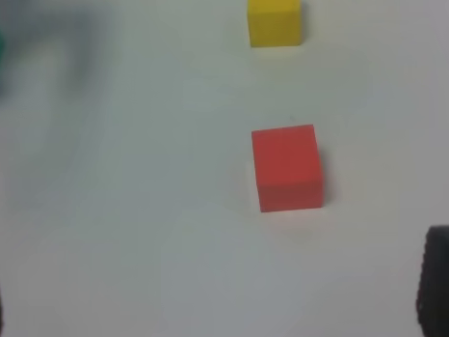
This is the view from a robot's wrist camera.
When the yellow cube at (x=275, y=7) and the red block at (x=288, y=162) are compared by distance to the fingertips, the closer is the red block.
